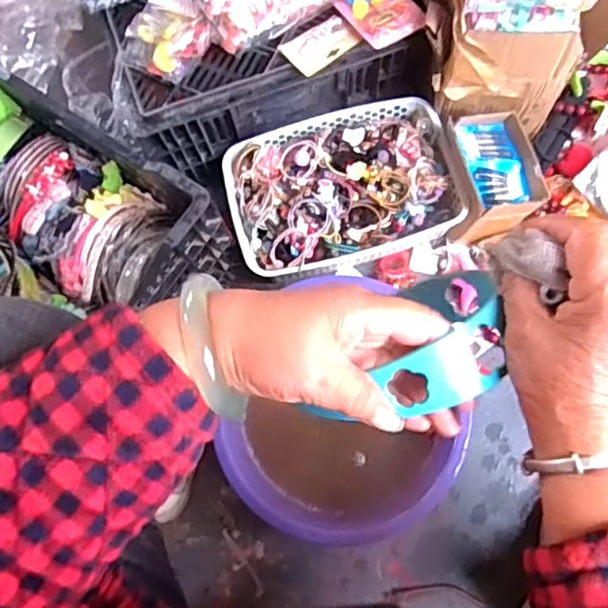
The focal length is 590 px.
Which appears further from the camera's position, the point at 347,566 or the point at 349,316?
the point at 347,566

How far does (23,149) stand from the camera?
0.73 metres

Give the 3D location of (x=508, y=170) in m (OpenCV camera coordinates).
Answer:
(0.263, -0.173, 0.736)

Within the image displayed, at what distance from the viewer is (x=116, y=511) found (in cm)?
28.7

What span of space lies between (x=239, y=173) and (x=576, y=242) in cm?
55.9

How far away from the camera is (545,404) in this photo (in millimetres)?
276

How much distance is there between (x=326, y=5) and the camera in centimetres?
68.9

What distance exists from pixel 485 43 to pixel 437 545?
59.6 cm

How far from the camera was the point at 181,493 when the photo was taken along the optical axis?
2.454 feet

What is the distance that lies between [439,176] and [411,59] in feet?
0.54

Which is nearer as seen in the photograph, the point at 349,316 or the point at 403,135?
the point at 349,316

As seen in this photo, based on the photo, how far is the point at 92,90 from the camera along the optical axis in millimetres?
900

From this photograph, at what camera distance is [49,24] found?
0.91 metres

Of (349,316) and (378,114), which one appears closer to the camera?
(349,316)

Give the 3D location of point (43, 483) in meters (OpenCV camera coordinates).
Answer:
(-0.114, 0.078, 0.268)

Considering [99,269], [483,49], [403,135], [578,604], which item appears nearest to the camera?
[578,604]

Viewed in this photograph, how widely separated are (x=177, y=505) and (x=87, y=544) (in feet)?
1.61

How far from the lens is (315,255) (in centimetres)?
74.1

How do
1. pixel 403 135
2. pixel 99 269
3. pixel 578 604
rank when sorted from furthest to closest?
pixel 403 135 → pixel 99 269 → pixel 578 604

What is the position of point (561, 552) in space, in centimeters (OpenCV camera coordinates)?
(11.8, 11.3, 27.2)

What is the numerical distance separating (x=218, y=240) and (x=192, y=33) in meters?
0.24

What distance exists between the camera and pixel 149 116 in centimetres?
69.3

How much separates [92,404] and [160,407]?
3.0 cm
